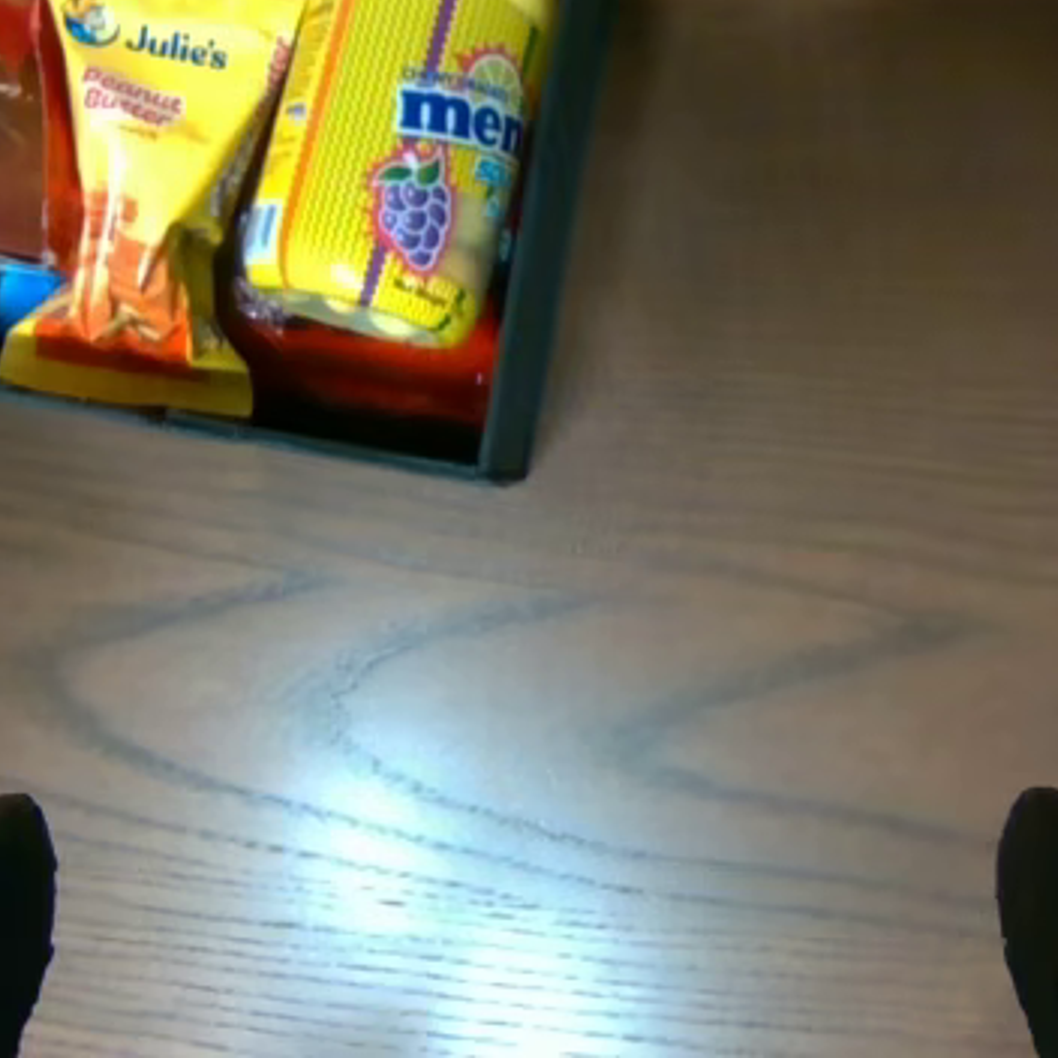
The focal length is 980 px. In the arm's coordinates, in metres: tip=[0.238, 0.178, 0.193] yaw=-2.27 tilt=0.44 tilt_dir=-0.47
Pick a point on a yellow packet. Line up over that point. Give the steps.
Yellow packet: at (178, 40)
Going straight down, the gripper lands at: (588, 626)
Error right in the image ≈ -0.097 m
Error up in the image ≈ 0.147 m
Image right, in the arm's axes = (cos(yaw), sin(yaw)) = (cos(-2.27), sin(-2.27)) = (-0.644, -0.765)
Image up, in the arm's axes = (-sin(yaw), cos(yaw)) = (0.765, -0.644)
Move = error right * image right + error up * image up = -0.097 * (-0.644, -0.765) + 0.147 * (0.765, -0.644) = (0.175, -0.020) m
New position = tip + move = (0.238, 0.178) + (0.175, -0.020) = (0.413, 0.158) m
Distance to move = sqrt(0.175^2 + (-0.020)^2) = 0.176 m
Already lined up (within 0.02 m)? 0.176 >= 0.02, so no
